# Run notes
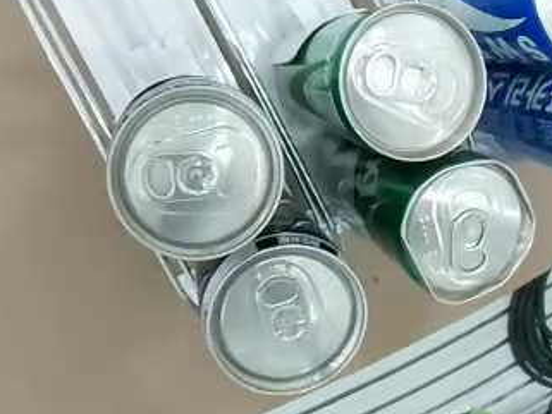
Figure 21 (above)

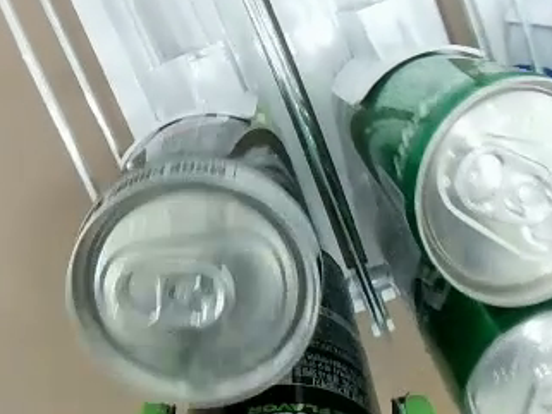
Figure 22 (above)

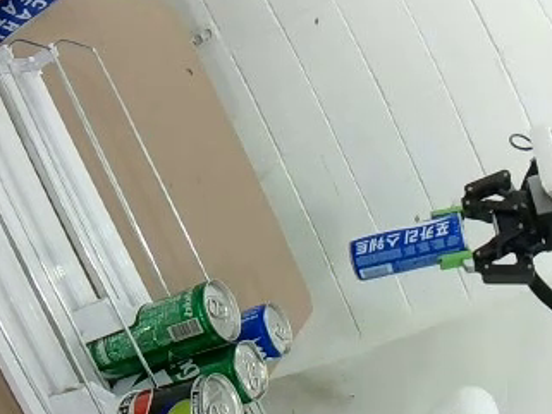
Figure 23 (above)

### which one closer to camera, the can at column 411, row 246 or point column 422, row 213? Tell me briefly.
That would be the can at column 411, row 246.

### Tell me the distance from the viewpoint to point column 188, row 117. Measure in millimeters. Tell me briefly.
Maybe 914 mm.

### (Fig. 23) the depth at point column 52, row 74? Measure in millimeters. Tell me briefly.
Roughly 643 mm.

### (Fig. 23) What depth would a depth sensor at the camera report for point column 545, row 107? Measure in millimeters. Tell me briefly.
Maybe 1653 mm.

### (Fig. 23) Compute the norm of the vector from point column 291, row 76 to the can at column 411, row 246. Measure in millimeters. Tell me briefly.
Close to 1287 mm.

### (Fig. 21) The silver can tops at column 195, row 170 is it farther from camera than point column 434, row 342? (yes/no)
no

